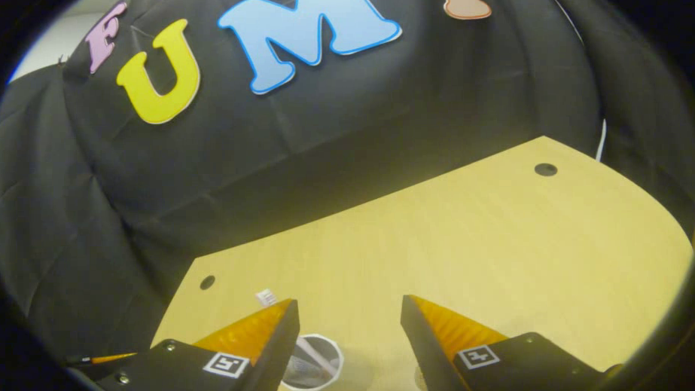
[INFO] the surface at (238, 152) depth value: 0.544 m
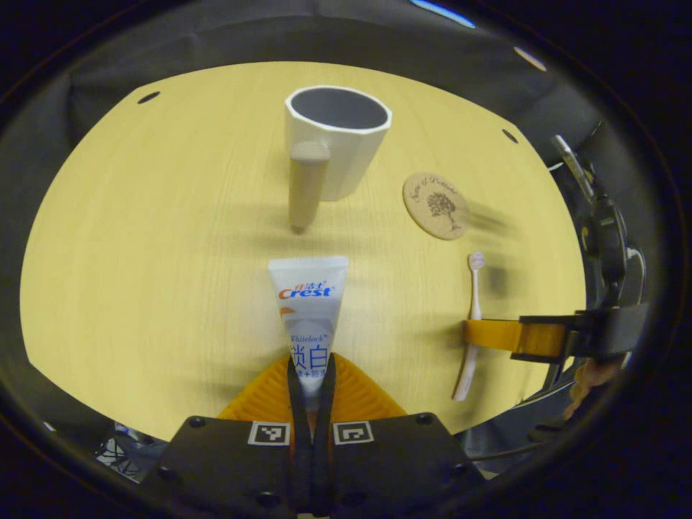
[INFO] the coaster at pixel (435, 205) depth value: 0.279 m
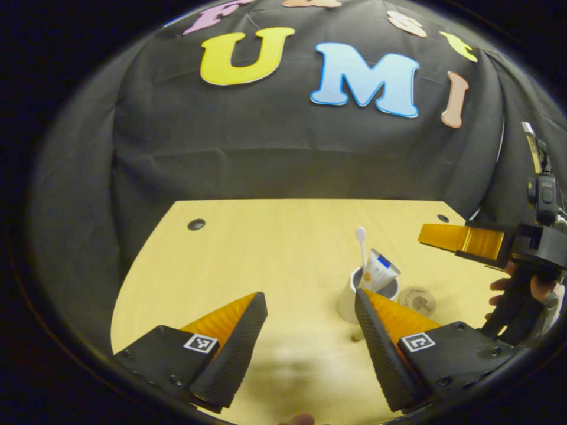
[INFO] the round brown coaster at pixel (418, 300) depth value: 0.296 m
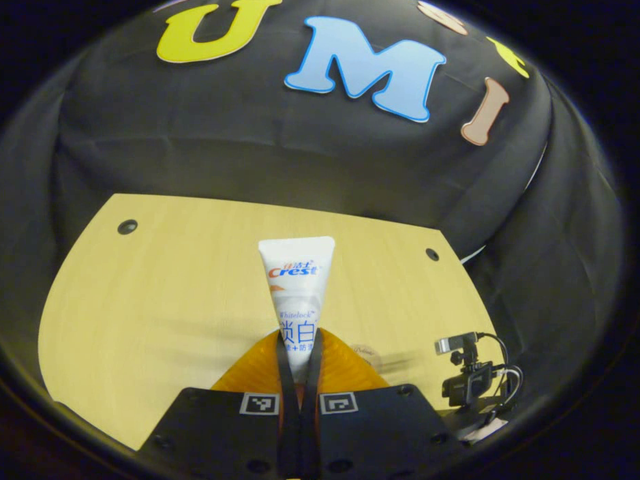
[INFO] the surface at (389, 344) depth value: 0.408 m
